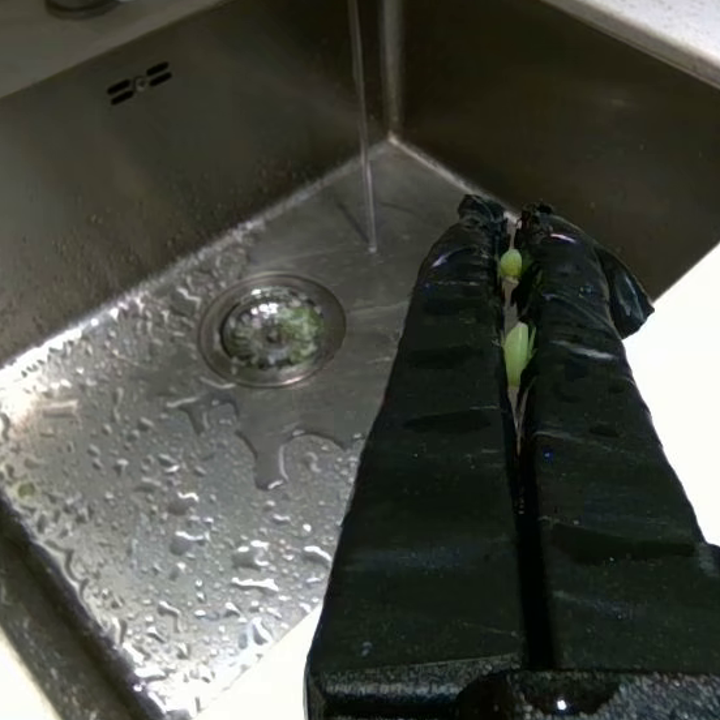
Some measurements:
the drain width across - 11 cm
